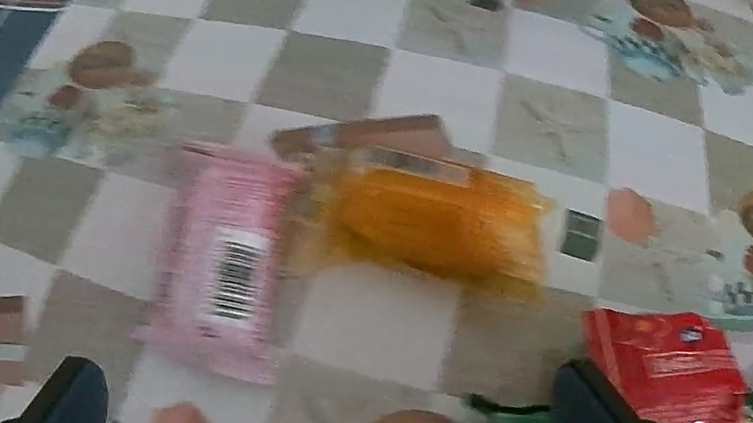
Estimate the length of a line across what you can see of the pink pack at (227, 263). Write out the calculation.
Physical size ≈ 9.5 cm
Opposite edges: (201, 366), (254, 157)
Size in pixels = √((254 - 201)² + (366 - 157)²) = 216 px
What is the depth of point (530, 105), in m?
0.28
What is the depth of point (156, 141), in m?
0.29
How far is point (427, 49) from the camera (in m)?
0.31
